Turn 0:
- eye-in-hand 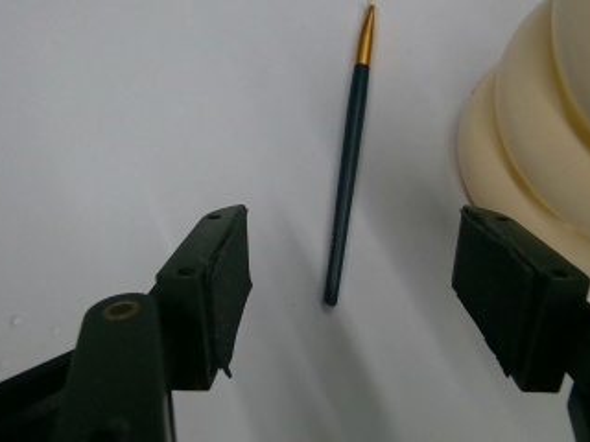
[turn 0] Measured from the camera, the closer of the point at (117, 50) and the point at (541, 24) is the point at (541, 24).
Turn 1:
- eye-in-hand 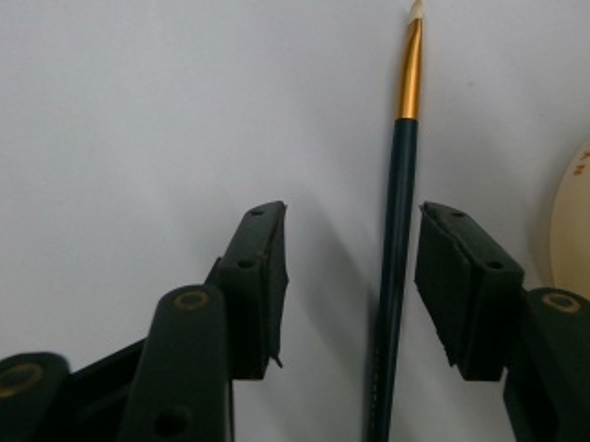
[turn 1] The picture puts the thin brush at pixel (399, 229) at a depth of 0.13 meters.
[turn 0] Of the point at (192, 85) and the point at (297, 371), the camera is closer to the point at (297, 371).
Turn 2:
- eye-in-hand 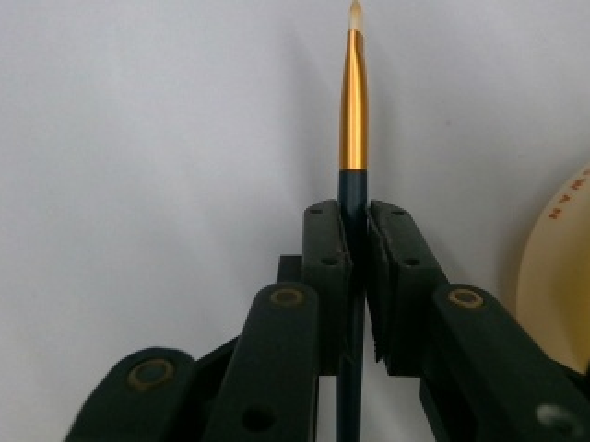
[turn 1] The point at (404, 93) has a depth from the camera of 0.13 meters.
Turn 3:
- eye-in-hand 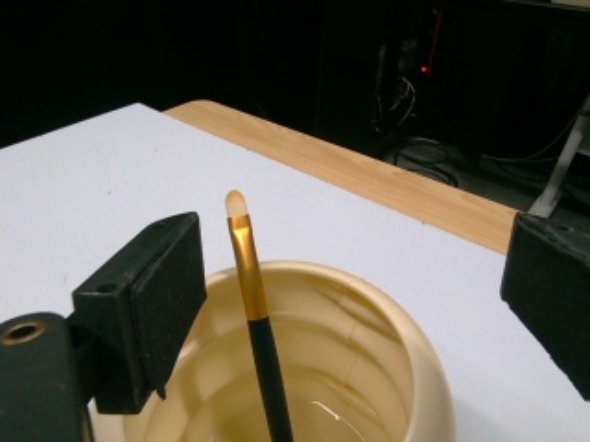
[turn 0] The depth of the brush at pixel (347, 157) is 0.17 meters.
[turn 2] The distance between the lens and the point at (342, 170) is 0.10 meters.
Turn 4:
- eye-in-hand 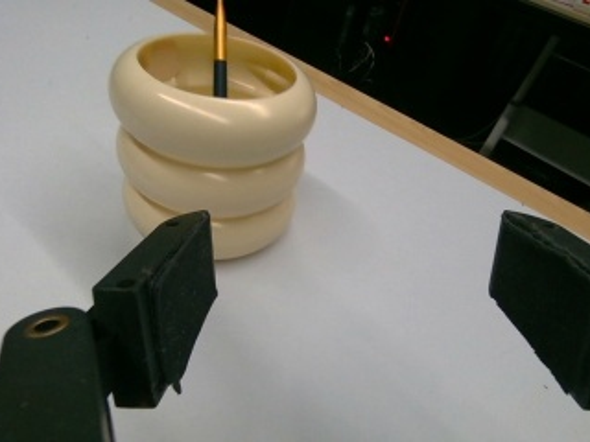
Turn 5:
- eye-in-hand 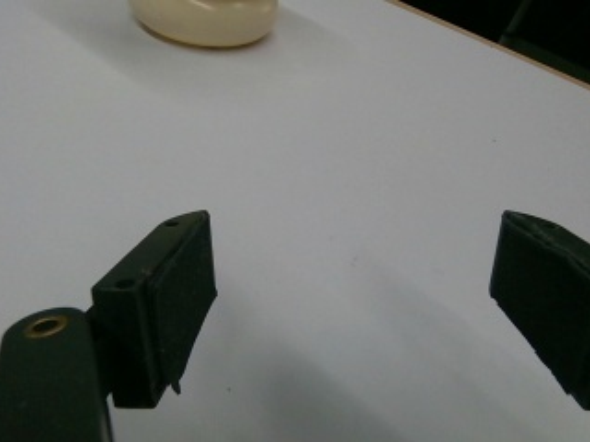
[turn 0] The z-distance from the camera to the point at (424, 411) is 0.15 meters.
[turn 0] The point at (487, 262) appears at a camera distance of 0.09 meters.
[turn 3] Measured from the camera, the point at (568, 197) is 1.63 meters away.
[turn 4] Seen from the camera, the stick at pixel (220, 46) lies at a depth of 0.22 meters.
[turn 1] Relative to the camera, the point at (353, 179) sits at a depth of 0.14 meters.
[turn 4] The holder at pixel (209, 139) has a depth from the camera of 0.18 meters.
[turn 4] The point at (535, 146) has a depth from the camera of 1.53 meters.
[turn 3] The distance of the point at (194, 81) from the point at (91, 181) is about 1.11 meters.
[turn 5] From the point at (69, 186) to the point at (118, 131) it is 0.04 meters.
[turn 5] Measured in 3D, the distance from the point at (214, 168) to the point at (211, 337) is 0.09 meters.
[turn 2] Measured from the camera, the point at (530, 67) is 0.13 meters away.
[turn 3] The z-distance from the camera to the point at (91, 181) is 0.38 meters.
